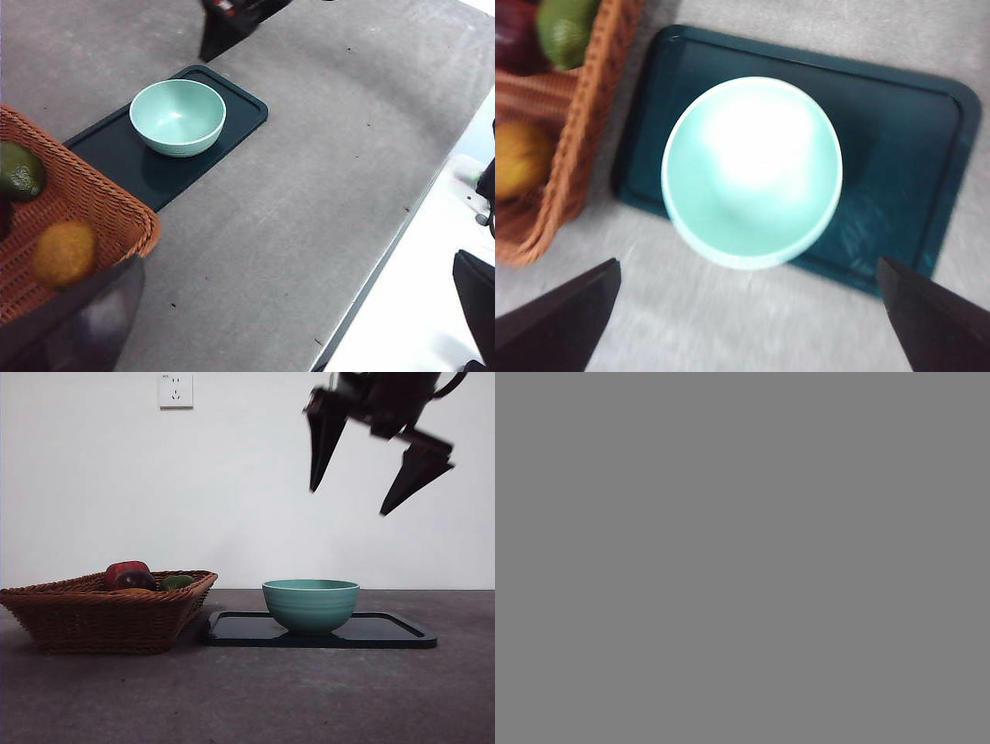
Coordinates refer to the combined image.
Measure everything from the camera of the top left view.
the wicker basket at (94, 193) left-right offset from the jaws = Left: 0.231 meters
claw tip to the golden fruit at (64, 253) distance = 0.374 meters
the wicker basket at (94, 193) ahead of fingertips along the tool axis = 0.319 meters
